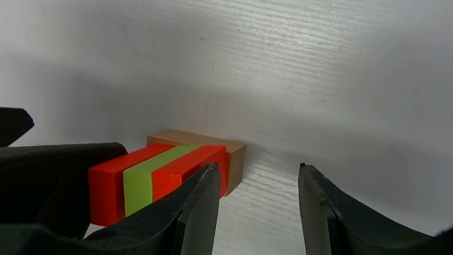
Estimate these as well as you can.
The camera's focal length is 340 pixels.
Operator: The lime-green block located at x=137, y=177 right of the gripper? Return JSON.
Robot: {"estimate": false}
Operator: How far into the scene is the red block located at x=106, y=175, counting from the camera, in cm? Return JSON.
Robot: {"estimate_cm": 13.7}
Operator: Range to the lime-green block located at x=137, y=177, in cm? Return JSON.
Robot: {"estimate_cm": 13.6}
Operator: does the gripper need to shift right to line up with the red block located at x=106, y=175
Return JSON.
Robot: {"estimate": false}
